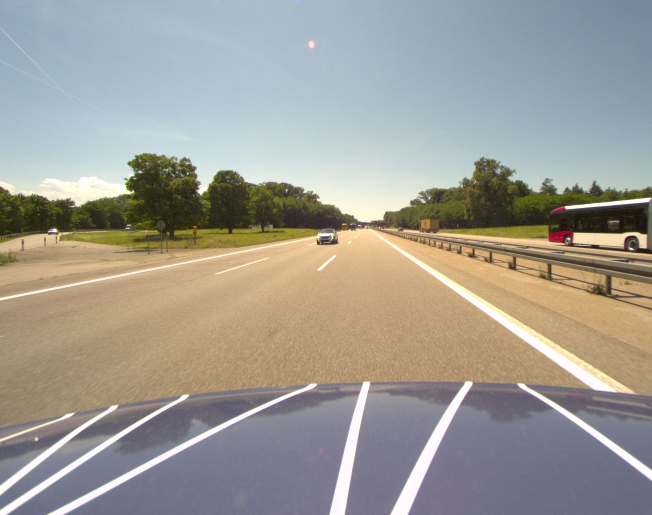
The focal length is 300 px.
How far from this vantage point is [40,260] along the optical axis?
22480 mm

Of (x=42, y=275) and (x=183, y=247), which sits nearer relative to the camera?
(x=42, y=275)

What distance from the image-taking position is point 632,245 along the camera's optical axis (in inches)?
640

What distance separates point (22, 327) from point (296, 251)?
16.3 meters

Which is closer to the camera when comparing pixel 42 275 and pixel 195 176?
pixel 42 275

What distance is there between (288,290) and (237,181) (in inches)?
3147

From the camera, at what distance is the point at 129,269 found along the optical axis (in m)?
16.0

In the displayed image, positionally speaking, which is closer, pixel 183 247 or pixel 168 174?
pixel 183 247

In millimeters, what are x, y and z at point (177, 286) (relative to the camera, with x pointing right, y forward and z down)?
(-4540, 10354, 861)

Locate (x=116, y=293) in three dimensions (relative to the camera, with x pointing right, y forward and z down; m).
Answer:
(-5.90, 9.73, 0.99)

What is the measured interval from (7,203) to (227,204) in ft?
147

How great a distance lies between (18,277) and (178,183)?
3398 centimetres

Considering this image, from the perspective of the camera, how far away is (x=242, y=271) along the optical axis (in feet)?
42.9

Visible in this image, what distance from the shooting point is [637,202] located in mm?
15756

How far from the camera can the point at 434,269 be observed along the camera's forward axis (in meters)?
10.7

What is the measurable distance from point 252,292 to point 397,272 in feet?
16.2

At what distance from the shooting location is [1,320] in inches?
291

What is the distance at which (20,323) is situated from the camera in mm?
7064

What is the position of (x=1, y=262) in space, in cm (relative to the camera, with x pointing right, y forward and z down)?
(-1711, 1885, 10)

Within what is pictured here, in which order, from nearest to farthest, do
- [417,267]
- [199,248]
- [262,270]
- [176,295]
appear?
[176,295]
[417,267]
[262,270]
[199,248]

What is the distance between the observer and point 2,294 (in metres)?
10.7

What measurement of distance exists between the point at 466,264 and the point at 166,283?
11.1 metres

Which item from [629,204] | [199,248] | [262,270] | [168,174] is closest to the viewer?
[262,270]
